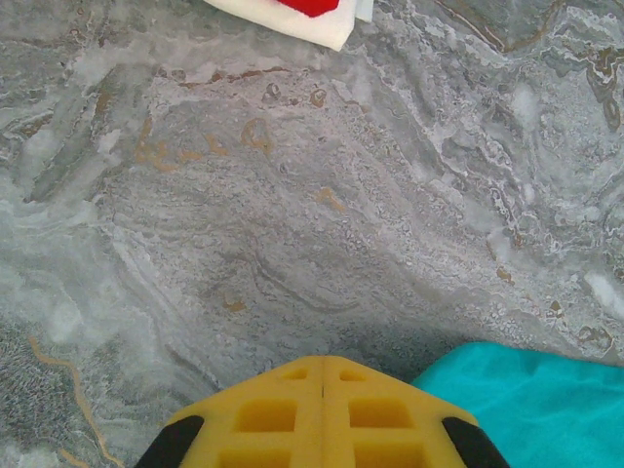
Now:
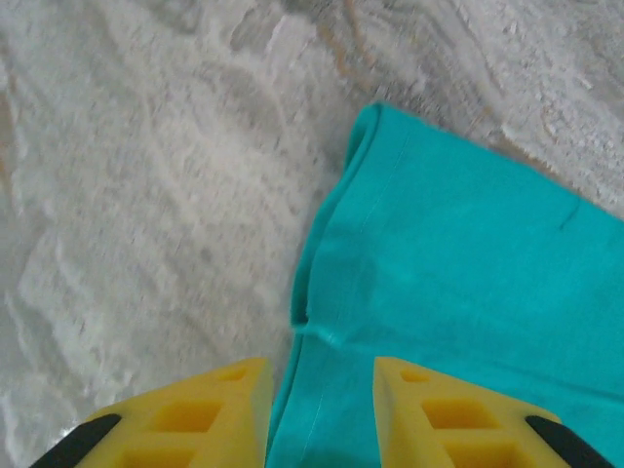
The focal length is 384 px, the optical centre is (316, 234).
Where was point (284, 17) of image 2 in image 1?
[20, 458]
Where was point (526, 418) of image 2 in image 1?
on the gripper
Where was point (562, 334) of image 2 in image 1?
out of view
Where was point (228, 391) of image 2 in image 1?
on the gripper
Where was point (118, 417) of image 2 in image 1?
on the gripper
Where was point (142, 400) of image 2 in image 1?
on the gripper
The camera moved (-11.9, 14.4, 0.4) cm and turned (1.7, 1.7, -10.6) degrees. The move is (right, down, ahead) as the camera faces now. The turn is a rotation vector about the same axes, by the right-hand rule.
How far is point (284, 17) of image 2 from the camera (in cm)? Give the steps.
Match in image 1: (20, 458)
Lens distortion: small
Corrected for the turn = (20, 458) rotated by (-1.7, -1.7, 10.6) degrees = (-43, 417)
Shift in y = 417 - 17 = 400 px
Pixels from centre = 417 - 234 = 183 px
Depth = (focal length * move down - pixels from centre * move ahead) / shift = (384 * 14.4 - 183 * 0.4) / 400 = (5529.6 - 73.2) / 400 = 5456.4 / 400 = 13.6 cm
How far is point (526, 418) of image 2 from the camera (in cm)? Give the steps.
Match in image 1: it moves with the camera, so can't triangulate
Depth ≈ 6.2 cm
